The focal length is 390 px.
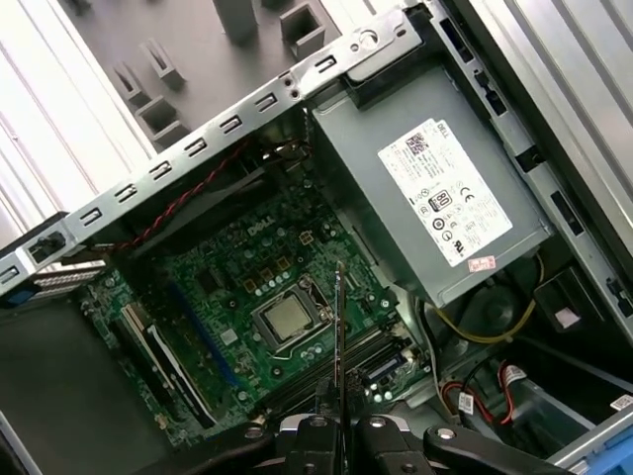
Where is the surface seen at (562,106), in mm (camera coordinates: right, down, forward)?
(241, -133, 378)

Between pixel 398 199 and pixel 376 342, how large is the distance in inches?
7.06

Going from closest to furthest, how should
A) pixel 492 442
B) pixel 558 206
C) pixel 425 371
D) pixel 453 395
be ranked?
pixel 492 442, pixel 558 206, pixel 453 395, pixel 425 371

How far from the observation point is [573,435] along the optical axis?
0.855 feet

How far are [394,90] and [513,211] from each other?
9.6 cm

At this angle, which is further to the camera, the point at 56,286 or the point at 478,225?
the point at 56,286

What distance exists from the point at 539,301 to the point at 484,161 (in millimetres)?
87

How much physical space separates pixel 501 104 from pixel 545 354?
21.9 centimetres

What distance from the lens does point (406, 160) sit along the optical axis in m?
0.221

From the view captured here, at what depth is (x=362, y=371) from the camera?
0.352m

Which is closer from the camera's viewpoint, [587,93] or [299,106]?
[299,106]

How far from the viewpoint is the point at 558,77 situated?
1.238 ft

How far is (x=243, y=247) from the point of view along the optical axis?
0.362 m

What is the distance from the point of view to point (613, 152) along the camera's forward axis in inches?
14.93

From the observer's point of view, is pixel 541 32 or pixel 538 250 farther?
pixel 541 32

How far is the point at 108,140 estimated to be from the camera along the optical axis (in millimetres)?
373

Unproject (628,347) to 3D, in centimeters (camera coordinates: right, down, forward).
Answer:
(17.9, 6.0, 22.2)

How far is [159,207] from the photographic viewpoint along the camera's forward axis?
21.8 cm

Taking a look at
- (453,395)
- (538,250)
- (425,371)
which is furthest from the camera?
(425,371)

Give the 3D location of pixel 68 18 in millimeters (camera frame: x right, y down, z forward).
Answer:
(-236, -215, 371)

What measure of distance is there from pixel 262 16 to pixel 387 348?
1.088 ft

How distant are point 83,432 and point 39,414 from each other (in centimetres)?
3.9

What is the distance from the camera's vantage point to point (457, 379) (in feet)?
1.202
